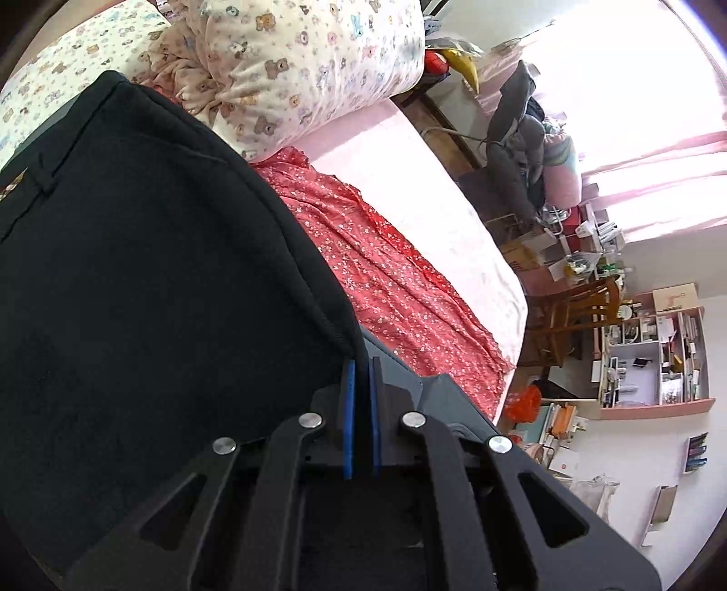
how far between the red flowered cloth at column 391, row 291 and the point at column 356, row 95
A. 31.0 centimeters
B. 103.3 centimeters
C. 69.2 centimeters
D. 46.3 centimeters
D
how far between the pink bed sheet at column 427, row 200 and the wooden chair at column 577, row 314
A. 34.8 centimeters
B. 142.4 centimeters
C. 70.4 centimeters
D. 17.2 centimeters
B
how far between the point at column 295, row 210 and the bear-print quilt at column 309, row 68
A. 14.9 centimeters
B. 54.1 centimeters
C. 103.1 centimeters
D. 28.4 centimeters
D
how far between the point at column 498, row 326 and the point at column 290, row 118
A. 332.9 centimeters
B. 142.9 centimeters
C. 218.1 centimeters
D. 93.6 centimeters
D
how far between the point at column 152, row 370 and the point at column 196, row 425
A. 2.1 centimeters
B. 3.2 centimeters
B
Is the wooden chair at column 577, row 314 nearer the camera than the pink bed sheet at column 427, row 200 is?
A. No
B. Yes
A
